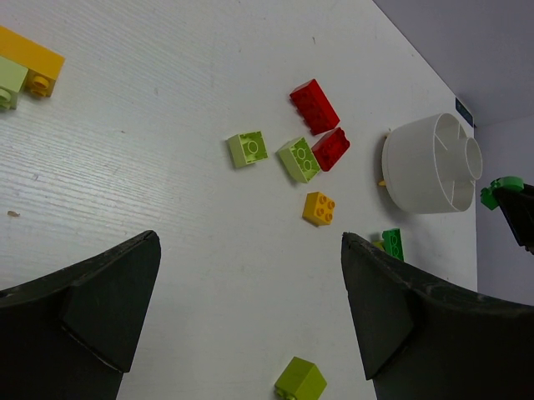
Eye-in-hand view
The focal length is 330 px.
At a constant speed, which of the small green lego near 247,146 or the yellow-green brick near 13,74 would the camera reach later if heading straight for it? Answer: The small green lego
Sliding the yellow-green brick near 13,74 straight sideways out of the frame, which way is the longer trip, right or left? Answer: Right
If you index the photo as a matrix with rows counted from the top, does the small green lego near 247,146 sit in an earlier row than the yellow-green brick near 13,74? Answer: No
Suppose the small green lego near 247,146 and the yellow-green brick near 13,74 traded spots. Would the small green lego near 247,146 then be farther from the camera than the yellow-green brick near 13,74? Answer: No
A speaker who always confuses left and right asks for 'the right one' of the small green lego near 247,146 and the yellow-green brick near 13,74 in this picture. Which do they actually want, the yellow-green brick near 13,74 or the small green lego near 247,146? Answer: The yellow-green brick
